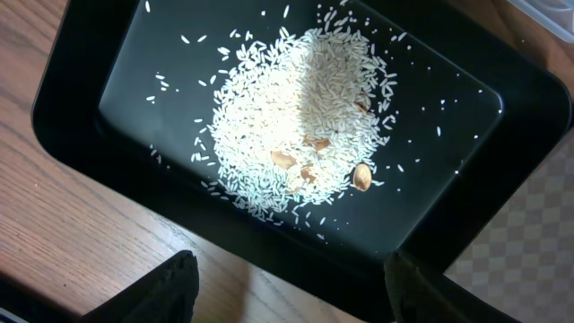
Question: Give the lateral move that would center the gripper on the black tray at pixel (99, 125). Answer in cm. Just the number. Count left as positive.
Answer: 13.8

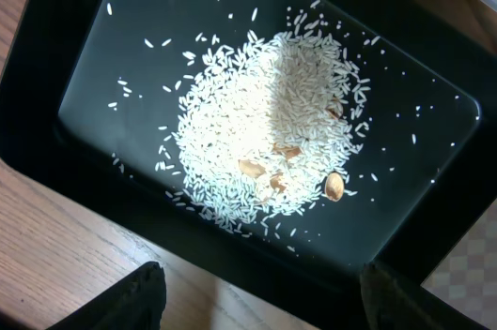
Question: Give the lateral move that would center the gripper on the black tray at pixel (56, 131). Answer in cm. Just the number. Count left as positive.
Answer: 14.1

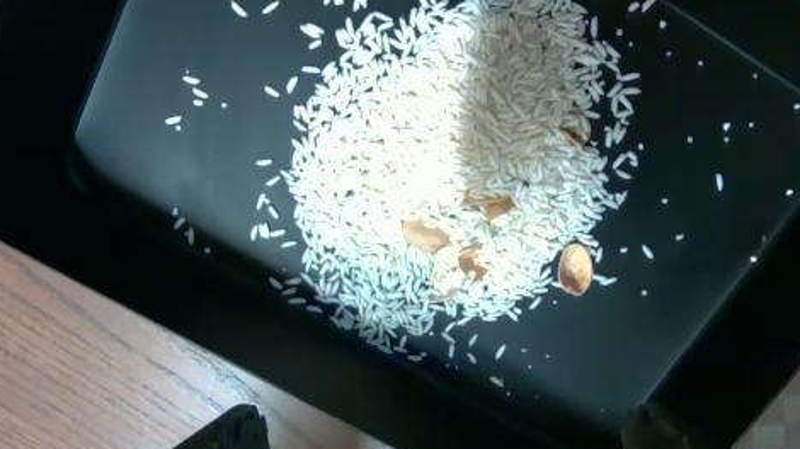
Question: Give the lateral move that would center the gripper on the black tray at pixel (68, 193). Answer in cm. Just the number. Use signs: + is left.
Answer: 14.1

